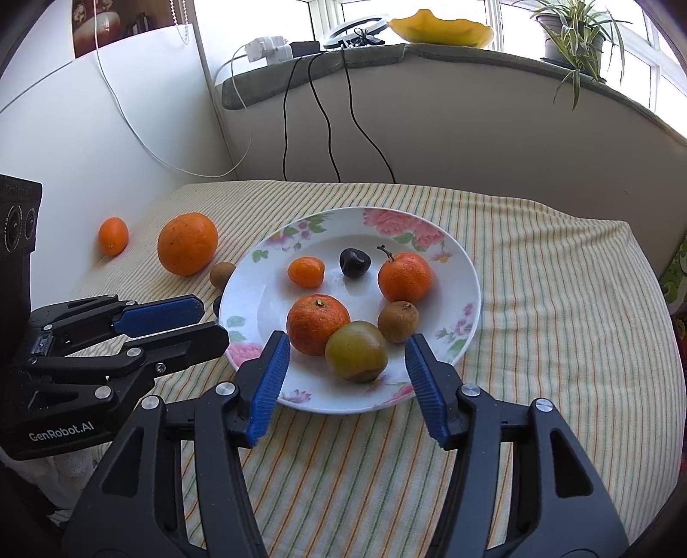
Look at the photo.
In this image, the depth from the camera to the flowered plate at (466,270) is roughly 163 mm.
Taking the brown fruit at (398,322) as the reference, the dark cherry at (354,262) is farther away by 49 mm.
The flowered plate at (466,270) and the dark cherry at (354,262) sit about 82 mm from each other.
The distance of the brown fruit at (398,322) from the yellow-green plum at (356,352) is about 35 mm.
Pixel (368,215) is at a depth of 228 mm.
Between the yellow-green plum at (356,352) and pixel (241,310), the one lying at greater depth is pixel (241,310).
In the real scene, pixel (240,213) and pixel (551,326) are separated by 362 mm, point to point.
